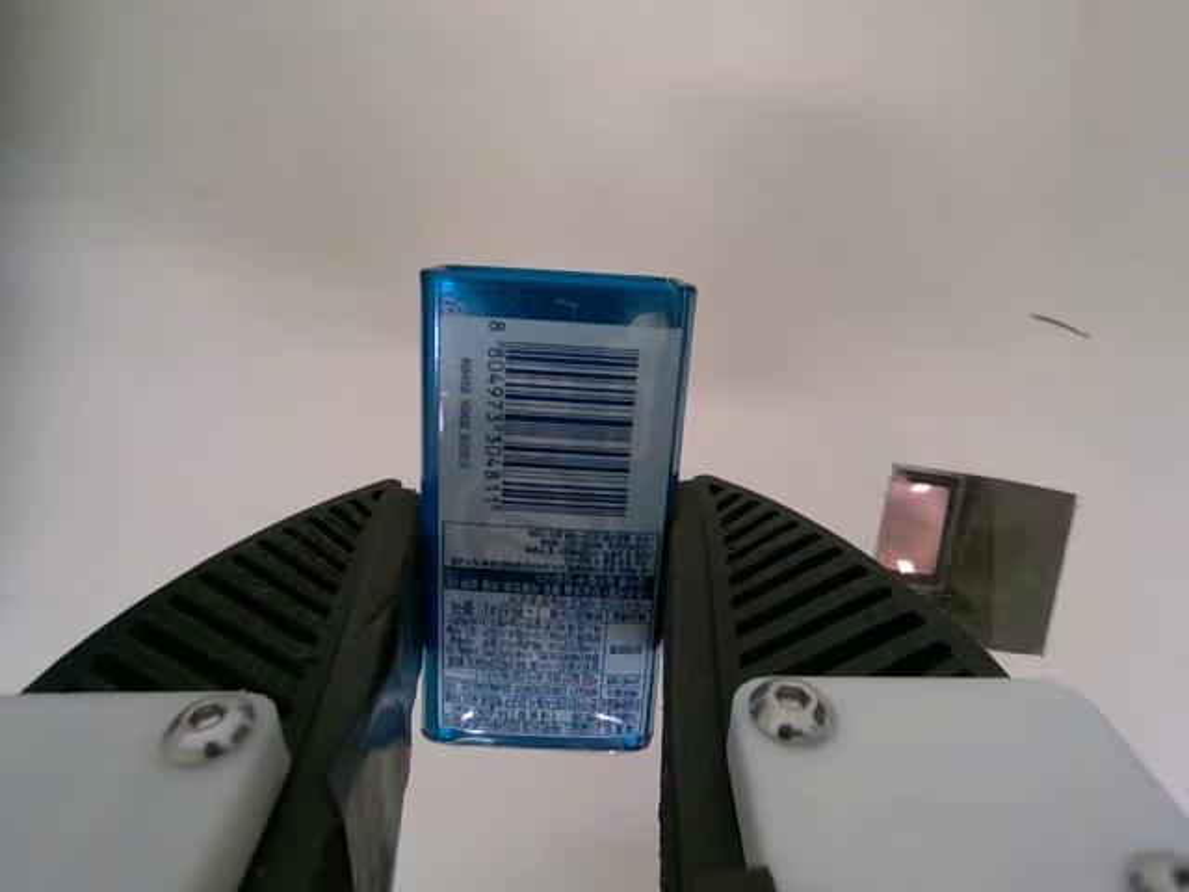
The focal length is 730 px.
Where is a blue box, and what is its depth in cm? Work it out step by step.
Location: (556, 612)
Edge pixels: (530, 748), (559, 271)
Size in the image = √((559 − 530)² + (748 − 271)²) = 478 px
Actual size ≈ 7.8 cm
Distance = focal length × actual size ÷ size in the image = 730 × 7.8 ÷ 478 = 11.9 cm
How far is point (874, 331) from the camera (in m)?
0.240
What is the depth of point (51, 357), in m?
0.216
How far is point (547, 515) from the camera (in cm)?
11.3
